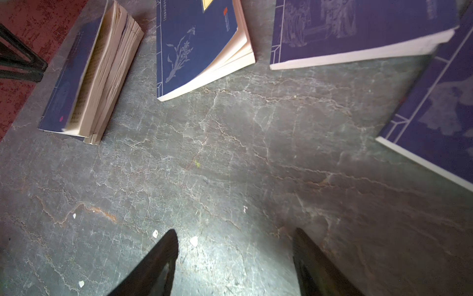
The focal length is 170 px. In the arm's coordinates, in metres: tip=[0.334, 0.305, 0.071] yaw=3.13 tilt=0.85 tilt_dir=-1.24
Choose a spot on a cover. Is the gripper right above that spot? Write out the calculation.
Cover: pixel (427, 131)
Spot straight below the gripper: (257, 228)
Offset right in the picture ≈ 0.126 m
Offset up in the picture ≈ 0.065 m
Picture right, in the arm's axes = (cos(yaw), sin(yaw)) = (cos(3.13), sin(3.13)) = (-1.000, 0.012)
Picture up, in the arm's axes = (-sin(yaw), cos(yaw)) = (-0.012, -1.000)
Move = offset right × picture right + offset up × picture up = 0.126 × (-1.000, 0.012) + 0.065 × (-0.012, -1.000) = (-0.127, -0.063) m
New position = tip + move = (0.334, 0.305) + (-0.127, -0.063) = (0.207, 0.242) m
Length of the move = √((-0.127)² + (-0.063)²) = 0.142 m
Lined up (within 0.02 m)? 0.142 ≥ 0.02, so no
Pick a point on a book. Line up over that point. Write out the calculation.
Book: pixel (204, 48)
Spot straight below the gripper: (257, 228)
Offset right in the picture ≈ -0.048 m
Offset up in the picture ≈ 0.176 m
Picture right, in the arm's axes = (cos(yaw), sin(yaw)) = (cos(3.13), sin(3.13)) = (-1.000, 0.012)
Picture up, in the arm's axes = (-sin(yaw), cos(yaw)) = (-0.012, -1.000)
Move = offset right × picture right + offset up × picture up = -0.048 × (-1.000, 0.012) + 0.176 × (-0.012, -1.000) = (0.046, -0.177) m
New position = tip + move = (0.334, 0.305) + (0.046, -0.177) = (0.380, 0.128) m
Length of the move = √(0.046² + (-0.177)²) = 0.183 m
Already lined up (within 0.02 m)? 0.183 ≥ 0.02, so no
